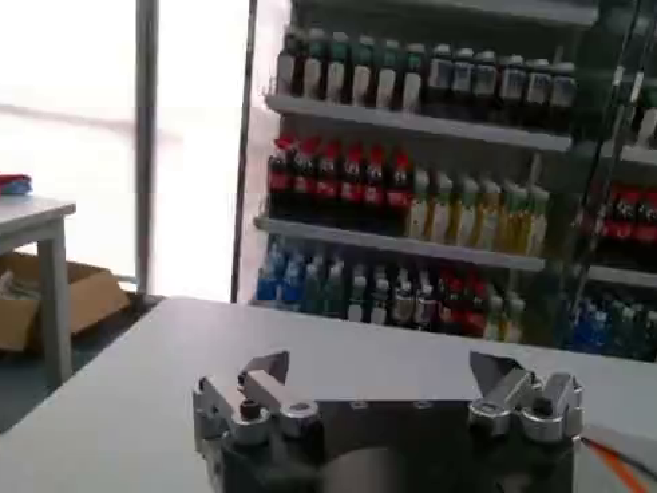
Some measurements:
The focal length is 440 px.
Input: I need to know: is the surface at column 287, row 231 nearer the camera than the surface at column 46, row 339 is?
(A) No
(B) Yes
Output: (A) No
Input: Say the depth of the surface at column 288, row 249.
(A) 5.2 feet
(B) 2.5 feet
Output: (A) 5.2 feet
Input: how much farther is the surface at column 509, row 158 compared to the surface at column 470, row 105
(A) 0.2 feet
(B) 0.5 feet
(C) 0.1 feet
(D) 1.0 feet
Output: (D) 1.0 feet
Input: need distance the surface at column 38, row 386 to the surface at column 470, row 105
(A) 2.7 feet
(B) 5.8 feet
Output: (B) 5.8 feet
